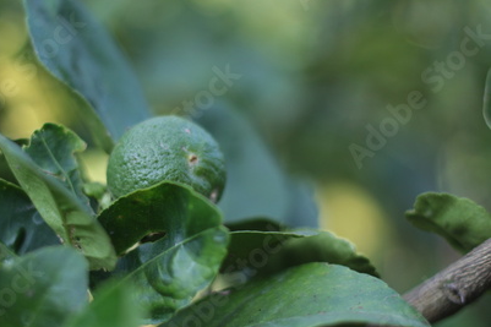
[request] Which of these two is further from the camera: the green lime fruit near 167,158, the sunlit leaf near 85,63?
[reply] sunlit leaf
